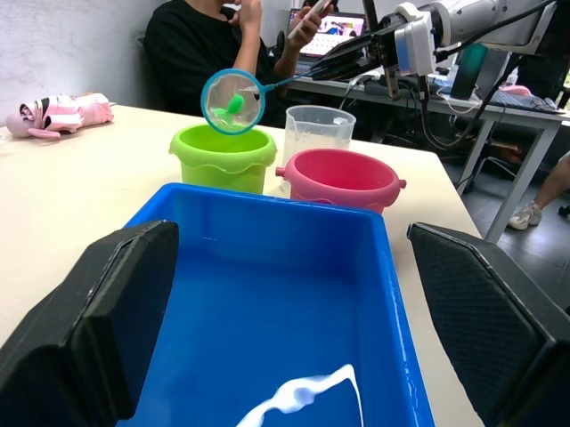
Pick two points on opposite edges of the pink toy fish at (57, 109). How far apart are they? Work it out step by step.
Physical size: about 6.4 cm
Edge pixels: (54, 96), (63, 132)
Size in pixels = sqrt((63 - 54)^2 + (132 - 96)^2) = 37 px
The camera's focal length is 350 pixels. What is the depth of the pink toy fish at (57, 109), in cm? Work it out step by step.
Depth = focal length * physical size / size in pixels = 350 * 6.4 / 37 = 60.5 cm
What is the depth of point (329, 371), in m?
0.241
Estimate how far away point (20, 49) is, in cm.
62.6
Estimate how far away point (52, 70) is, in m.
0.691
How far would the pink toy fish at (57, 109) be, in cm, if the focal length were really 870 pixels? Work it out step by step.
Depth = focal length * physical size / size in pixels = 870 * 6.4 / 37 = 150.5 cm
